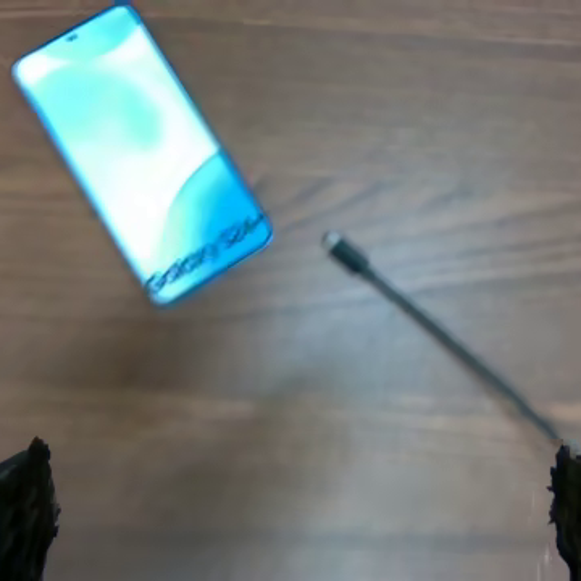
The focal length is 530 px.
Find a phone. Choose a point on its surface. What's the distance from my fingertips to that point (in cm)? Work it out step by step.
Where the fingertips would meet: pixel (301, 477), depth: about 9.5 cm
Phone: pixel (139, 152), depth: about 28.3 cm
Ahead = object depth - fingertip depth = 28.3 - 9.5 = 18.8 cm
Right of the fingertips: about -8.9 cm
Down from the fingertips: about -10.9 cm
Distance = sqrt(ahead^2 + right^2 + down^2) = sqrt(18.8^2 + (-8.9)^2 + (-10.9)^2) = 23.5 cm
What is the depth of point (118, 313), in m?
0.286
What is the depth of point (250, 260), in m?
0.292
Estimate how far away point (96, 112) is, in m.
0.283
